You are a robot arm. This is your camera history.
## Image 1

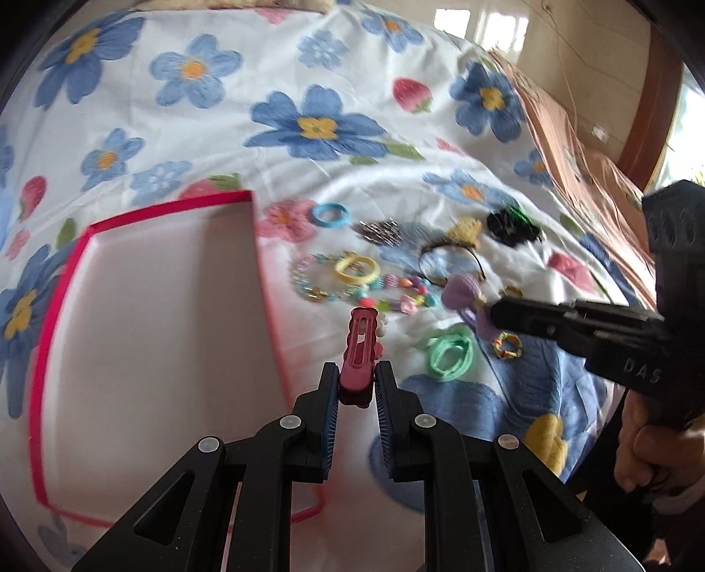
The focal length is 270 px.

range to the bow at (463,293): 0.15 m
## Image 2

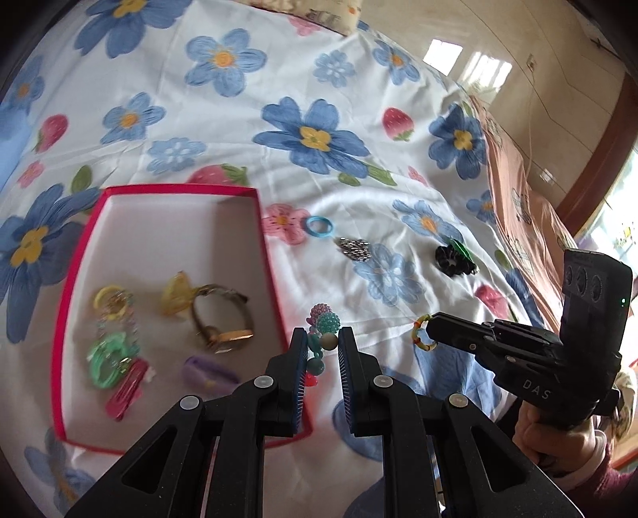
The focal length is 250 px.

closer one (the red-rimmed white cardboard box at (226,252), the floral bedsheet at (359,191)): the red-rimmed white cardboard box
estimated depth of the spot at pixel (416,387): 0.22 m
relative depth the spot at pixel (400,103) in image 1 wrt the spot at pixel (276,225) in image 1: 0.25 m
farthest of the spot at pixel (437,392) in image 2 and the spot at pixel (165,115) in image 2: the spot at pixel (165,115) in image 2
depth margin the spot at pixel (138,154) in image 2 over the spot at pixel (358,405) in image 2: 0.24 m
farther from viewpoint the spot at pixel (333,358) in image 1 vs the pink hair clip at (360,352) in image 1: the spot at pixel (333,358) in image 1
